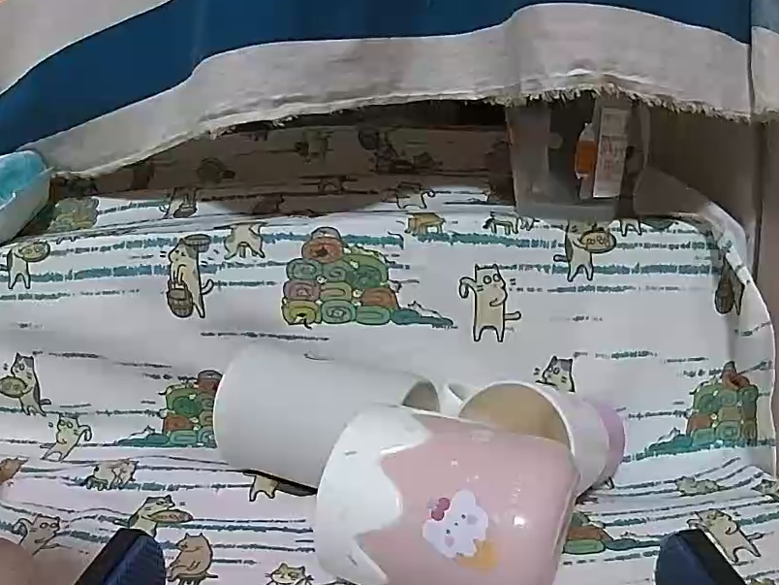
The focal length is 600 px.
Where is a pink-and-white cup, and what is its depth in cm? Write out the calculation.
Position in the image: (441, 513)
Edge pixels: (319, 485), (562, 545)
Apparent span = √((562 − 319)² + (545 − 485)²) = 250 px
Actual span ≈ 9.6 cm
Depth = focal length × actual span / apparent span = 600 × 9.6 / 250 = 23.0 cm
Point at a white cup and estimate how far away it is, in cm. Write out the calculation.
Position in the image: (279, 408)
Edge pixels: (309, 486), (335, 360)
Apparent span = √((335 − 309)² + (486 − 360)²) = 129 px
Actual span ≈ 7.2 cm
Depth = focal length × actual span / apparent span = 600 × 7.2 / 129 = 33.5 cm
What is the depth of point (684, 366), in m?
0.414
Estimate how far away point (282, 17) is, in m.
0.301
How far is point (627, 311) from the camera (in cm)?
40.0
